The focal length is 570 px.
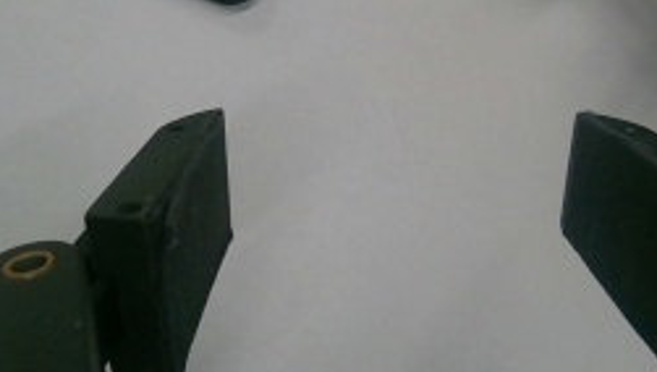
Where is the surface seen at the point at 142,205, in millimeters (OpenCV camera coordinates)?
(-23, 2, 72)

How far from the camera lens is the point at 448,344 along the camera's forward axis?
180 millimetres

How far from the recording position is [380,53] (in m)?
0.221

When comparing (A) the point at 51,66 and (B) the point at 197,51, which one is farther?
(B) the point at 197,51

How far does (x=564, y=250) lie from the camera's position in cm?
21.9

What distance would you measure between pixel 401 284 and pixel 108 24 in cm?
12.2

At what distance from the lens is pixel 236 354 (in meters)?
0.151

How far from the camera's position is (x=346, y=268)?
17.5 centimetres

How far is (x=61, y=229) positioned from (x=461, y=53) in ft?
0.566

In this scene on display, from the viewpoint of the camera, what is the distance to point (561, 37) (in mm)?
282

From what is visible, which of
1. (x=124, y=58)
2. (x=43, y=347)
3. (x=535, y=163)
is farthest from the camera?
(x=535, y=163)

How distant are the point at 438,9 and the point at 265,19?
88 mm

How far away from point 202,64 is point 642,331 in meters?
0.145

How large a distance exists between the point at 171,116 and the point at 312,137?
4.6cm

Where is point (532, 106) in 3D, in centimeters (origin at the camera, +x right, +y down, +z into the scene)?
(9.1, -3.6, 24.8)

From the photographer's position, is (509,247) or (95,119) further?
(509,247)

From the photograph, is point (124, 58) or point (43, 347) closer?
point (43, 347)

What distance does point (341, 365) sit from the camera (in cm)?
16.2

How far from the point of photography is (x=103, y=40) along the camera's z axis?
17.1 centimetres

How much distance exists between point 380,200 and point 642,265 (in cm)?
11.1

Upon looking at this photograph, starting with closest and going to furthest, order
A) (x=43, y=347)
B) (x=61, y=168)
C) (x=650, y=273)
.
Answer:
(x=43, y=347) < (x=650, y=273) < (x=61, y=168)

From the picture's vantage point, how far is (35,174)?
0.148 meters

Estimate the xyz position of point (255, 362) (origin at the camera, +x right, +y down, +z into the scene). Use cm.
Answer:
(-1.9, 4.6, 15.2)
